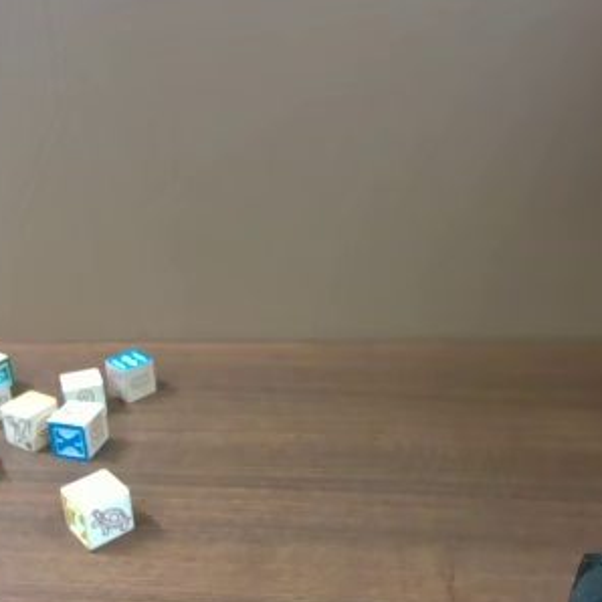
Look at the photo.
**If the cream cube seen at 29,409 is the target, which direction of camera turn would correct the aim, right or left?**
Left

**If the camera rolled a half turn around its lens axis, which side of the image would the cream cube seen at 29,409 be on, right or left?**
Right

